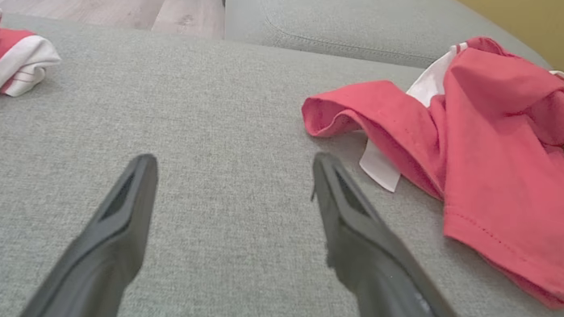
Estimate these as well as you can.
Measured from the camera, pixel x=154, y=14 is 147 centimeters away.
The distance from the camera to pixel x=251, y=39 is 68 centimeters.
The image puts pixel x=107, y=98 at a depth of 26 centimeters.
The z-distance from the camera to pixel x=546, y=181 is 26 centimeters.
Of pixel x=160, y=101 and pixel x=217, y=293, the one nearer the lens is pixel x=217, y=293.
